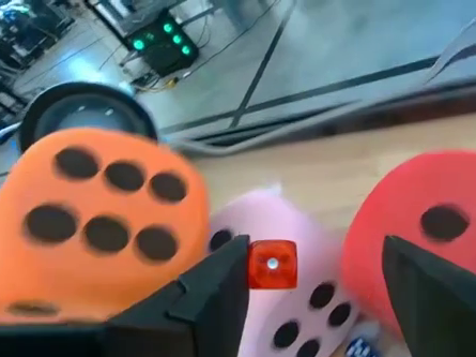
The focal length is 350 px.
With +z pointing forward from the camera, does the pink die at pixel (290, 311) have the greater z coordinate compared with the tiny red cube at pixel (272, 266)?
yes
If the red die at pixel (471, 232) and the pink die at pixel (290, 311) exchange spots in this image, where does the pink die at pixel (290, 311) sit relative to the red die at pixel (471, 232), left or right?
right
In a sideways sweep starting at the far right edge of the camera view, does the gripper line up with the red die at pixel (471, 232) before or after its current spot?
before
In a NumPy image array indexed as img[row, col] with row 0 at the top, is the row index of the pink die at pixel (290, 311) larger than that of the red die at pixel (471, 232)?
yes
Stretching a string straight from the camera to each, which of the pink die at pixel (290, 311) or the tiny red cube at pixel (272, 266) needs less string?
the tiny red cube
